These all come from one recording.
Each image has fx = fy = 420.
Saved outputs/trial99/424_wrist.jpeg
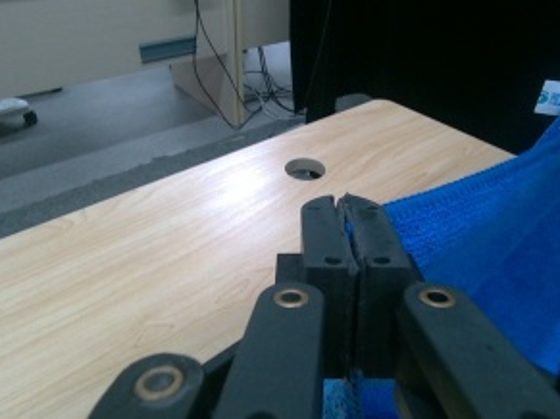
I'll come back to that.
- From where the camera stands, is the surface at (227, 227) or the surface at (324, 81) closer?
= surface at (227, 227)
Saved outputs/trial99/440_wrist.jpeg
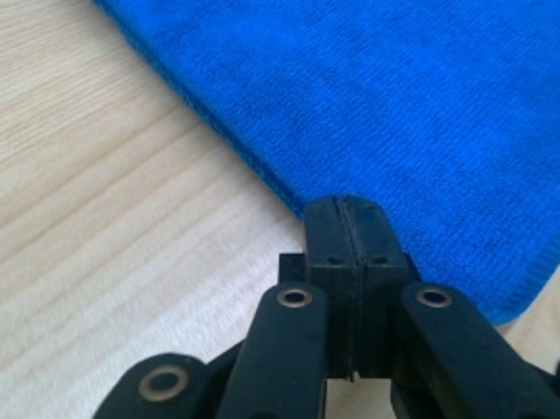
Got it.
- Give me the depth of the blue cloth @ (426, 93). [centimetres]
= 13.4
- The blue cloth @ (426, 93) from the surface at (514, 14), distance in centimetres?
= 6.3
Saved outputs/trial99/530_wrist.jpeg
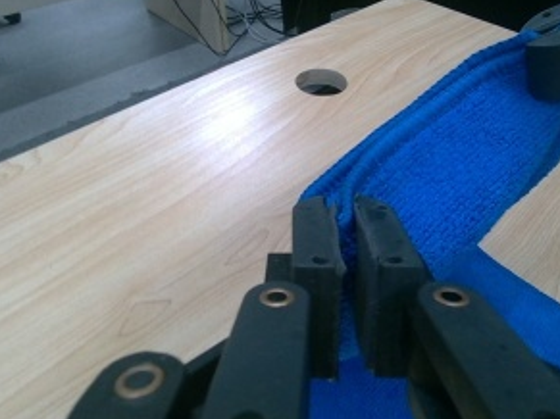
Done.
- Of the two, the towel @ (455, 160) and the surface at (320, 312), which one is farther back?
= towel @ (455, 160)
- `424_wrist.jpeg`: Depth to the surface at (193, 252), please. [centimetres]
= 39.4
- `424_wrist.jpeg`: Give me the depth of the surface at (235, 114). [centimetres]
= 176.9
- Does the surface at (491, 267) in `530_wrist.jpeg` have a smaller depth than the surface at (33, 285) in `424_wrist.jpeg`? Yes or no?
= Yes
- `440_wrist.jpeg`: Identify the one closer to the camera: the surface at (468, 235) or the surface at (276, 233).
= surface at (468, 235)
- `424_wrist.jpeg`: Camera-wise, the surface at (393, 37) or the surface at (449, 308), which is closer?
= surface at (449, 308)
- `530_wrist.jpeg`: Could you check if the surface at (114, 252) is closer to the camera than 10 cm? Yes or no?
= No
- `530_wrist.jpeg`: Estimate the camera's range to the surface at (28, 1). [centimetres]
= 115.8
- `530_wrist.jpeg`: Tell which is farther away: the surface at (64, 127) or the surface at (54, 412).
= surface at (64, 127)
